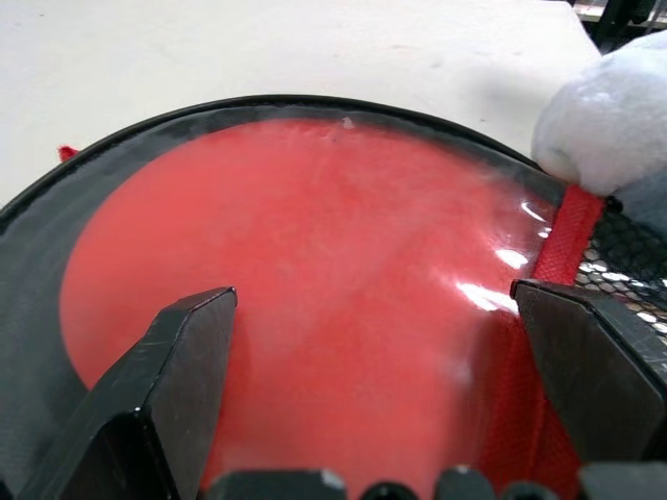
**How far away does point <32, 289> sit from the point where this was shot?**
0.110 m.

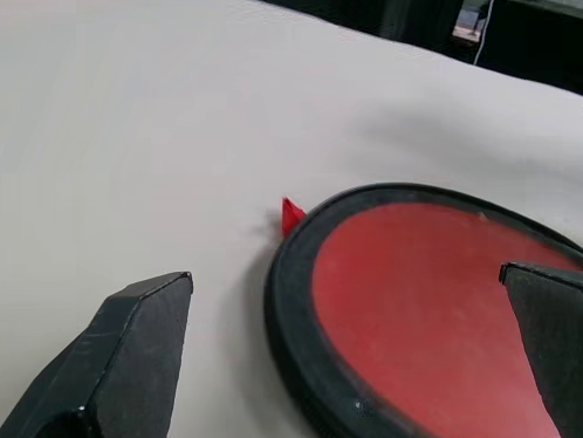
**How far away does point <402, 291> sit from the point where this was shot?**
0.213 m.

